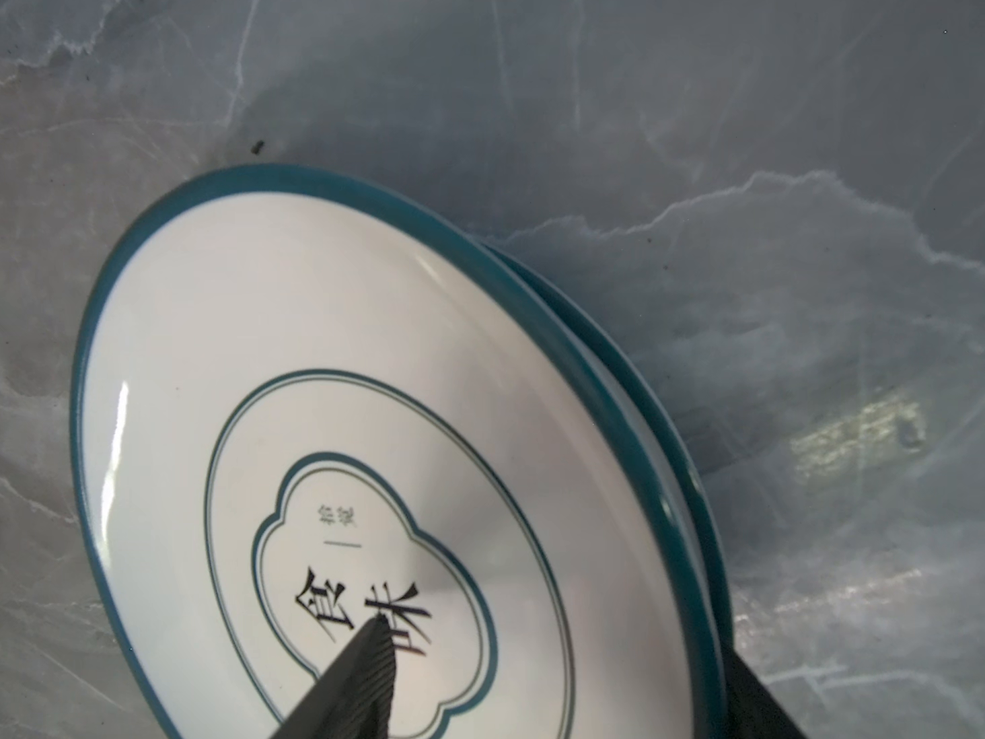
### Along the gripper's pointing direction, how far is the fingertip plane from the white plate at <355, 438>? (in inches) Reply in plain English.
The remaining forward travel before the fingers are even with the white plate at <355, 438> is 1.3 inches.

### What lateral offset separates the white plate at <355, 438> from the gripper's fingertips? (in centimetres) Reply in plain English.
Seen from the wrist camera, the white plate at <355, 438> is offset from the fingertips by 4.6 centimetres to the left.

